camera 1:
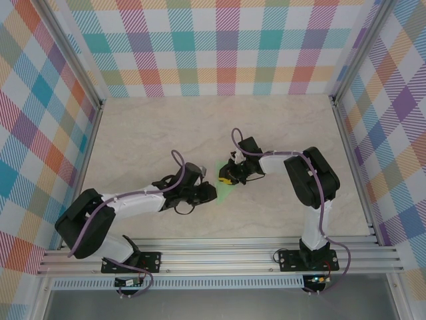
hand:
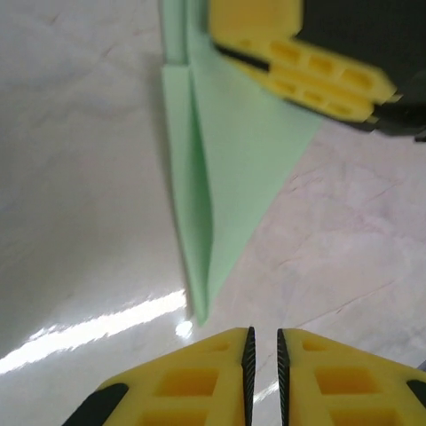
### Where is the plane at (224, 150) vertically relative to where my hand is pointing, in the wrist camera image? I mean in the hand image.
up 0.034 meters

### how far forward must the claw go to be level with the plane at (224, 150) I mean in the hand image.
0.068 meters

